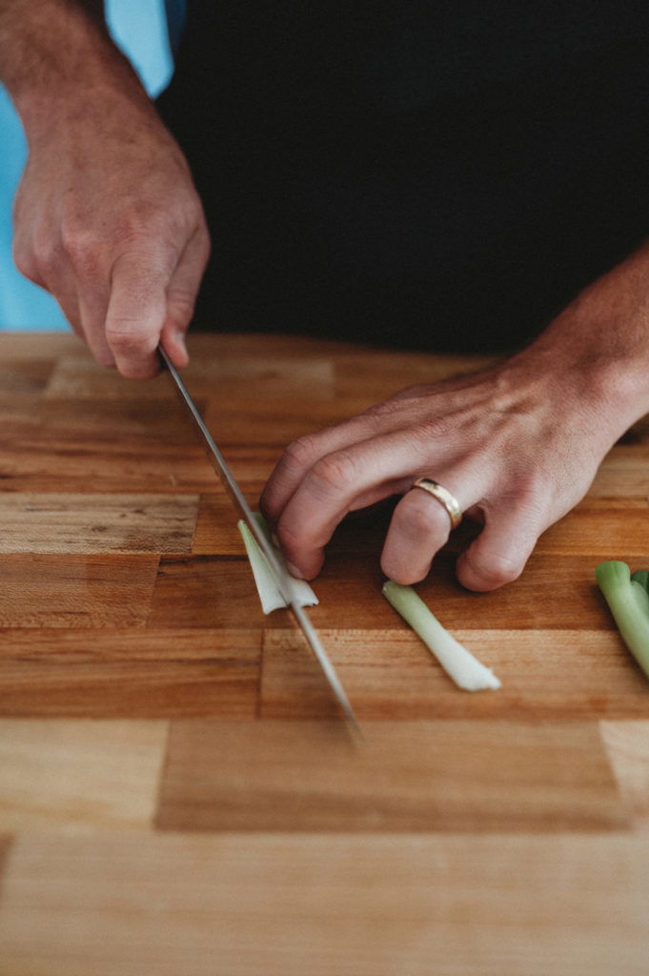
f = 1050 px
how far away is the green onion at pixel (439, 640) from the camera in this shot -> roughly 431 millimeters
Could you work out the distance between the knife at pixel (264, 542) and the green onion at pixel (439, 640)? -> roughly 84 millimeters
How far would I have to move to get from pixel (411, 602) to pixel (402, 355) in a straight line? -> roughly 241 millimeters
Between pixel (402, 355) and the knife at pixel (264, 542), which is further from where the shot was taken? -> pixel (402, 355)
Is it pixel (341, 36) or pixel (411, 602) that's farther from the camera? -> pixel (341, 36)
